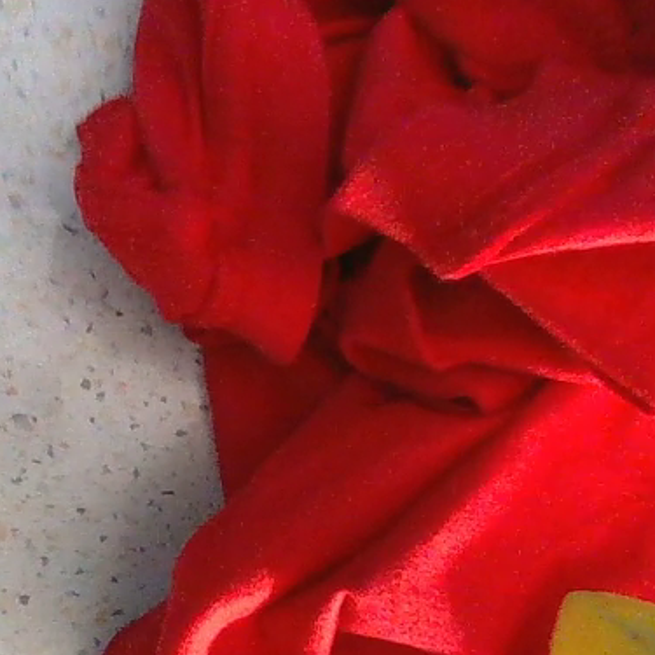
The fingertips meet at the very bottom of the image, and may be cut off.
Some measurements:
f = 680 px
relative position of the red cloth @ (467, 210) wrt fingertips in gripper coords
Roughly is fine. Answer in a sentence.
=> Travel 32 mm to the right, 47 mm up and 39 mm forward.
